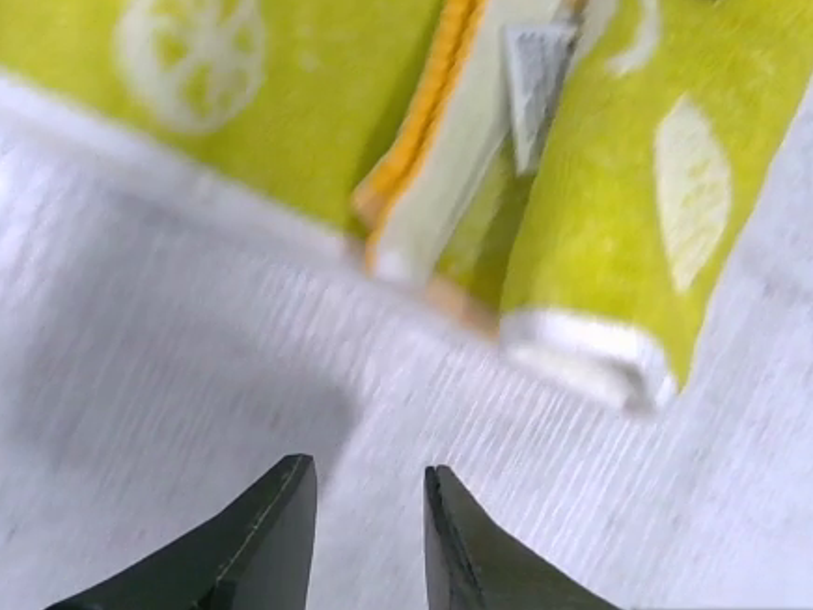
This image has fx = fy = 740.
The white label at (537, 51) is located 9.7 cm from the end effector's fingertips.
